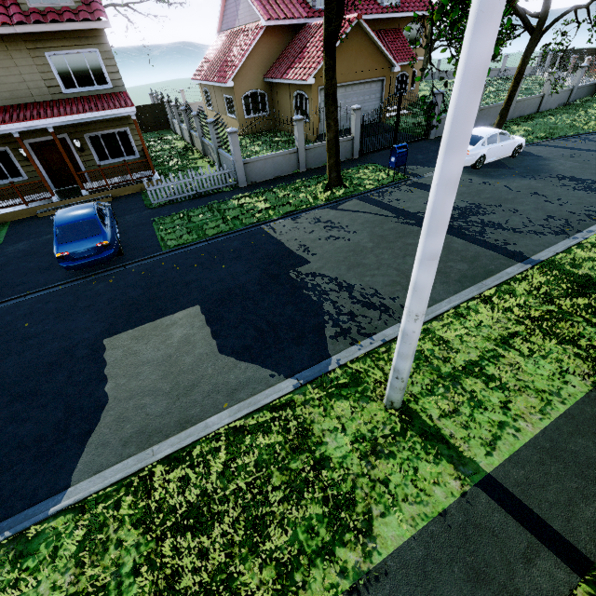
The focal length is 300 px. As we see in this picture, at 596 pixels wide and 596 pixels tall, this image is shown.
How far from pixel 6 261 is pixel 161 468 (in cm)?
1062

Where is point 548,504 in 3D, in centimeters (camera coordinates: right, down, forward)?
(339, 278, 402)

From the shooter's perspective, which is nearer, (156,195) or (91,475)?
(91,475)

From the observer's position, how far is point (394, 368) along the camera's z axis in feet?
15.1

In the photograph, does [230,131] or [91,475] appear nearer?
[91,475]

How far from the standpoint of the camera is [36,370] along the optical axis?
21.9 feet

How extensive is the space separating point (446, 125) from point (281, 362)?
502cm

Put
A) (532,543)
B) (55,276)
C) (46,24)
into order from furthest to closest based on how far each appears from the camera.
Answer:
(46,24) → (55,276) → (532,543)

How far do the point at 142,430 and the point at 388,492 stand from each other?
4.28 meters

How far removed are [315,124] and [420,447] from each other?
64.5 feet

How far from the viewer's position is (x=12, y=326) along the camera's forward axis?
311 inches

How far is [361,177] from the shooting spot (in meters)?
14.4

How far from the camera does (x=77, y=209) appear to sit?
9867 millimetres

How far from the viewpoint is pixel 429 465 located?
14.8 feet

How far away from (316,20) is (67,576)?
28.6 m

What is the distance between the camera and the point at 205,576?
3666 mm

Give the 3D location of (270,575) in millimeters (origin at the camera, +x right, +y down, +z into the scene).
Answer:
(-340, 3434, 3693)

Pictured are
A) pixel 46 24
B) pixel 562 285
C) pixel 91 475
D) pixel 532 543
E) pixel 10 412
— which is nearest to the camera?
pixel 532 543

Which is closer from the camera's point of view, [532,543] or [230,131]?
[532,543]

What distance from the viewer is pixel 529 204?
11078mm

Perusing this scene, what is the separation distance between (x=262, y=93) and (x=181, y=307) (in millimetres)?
20845

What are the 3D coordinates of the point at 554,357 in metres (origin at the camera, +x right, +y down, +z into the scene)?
(4.97, 1.15, 5.78)

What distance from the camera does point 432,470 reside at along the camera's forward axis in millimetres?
4438
